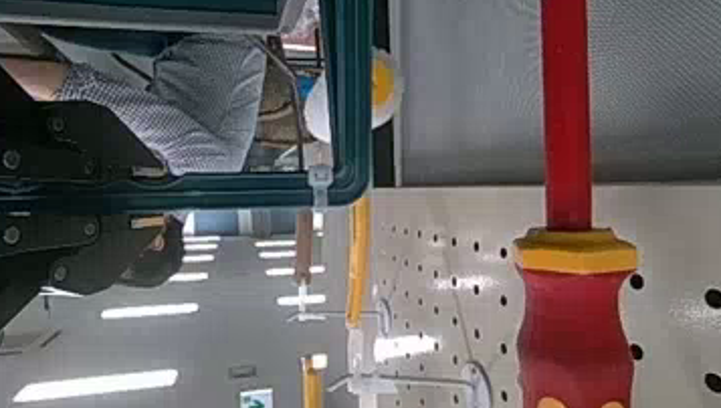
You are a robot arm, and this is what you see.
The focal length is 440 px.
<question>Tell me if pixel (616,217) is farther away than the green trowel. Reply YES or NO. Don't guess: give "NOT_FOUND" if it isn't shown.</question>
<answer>NOT_FOUND</answer>
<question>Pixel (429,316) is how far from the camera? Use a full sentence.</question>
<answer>Pixel (429,316) lies at roughly 36.2 centimeters from the camera.</answer>
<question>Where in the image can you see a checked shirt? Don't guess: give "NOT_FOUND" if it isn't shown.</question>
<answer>(192,97)</answer>
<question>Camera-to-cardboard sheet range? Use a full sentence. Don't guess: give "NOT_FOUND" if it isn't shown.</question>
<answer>NOT_FOUND</answer>
